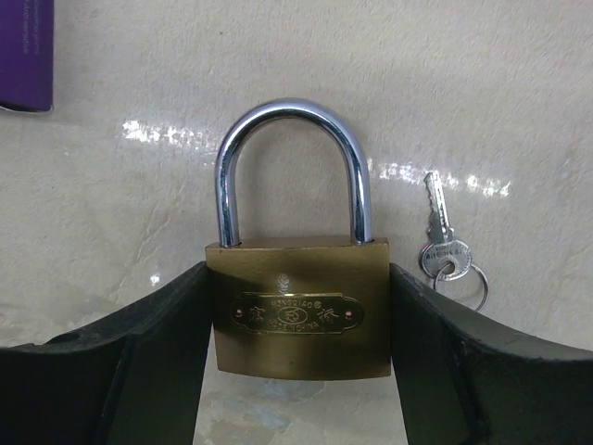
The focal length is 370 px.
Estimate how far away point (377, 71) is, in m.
0.141
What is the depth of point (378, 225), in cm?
15.0
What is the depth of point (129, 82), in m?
0.147
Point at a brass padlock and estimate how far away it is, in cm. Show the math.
Location: (301, 312)
Edge pixels: (292, 99), (301, 380)
Size in the image = √((301 - 292)² + (380 - 99)²) = 281 px
True size ≈ 10.0 cm
Depth = focal length · true size / size in the image = 370 · 10.0 / 281 = 13.2 cm
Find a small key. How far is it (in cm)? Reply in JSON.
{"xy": [446, 250], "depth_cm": 14.9}
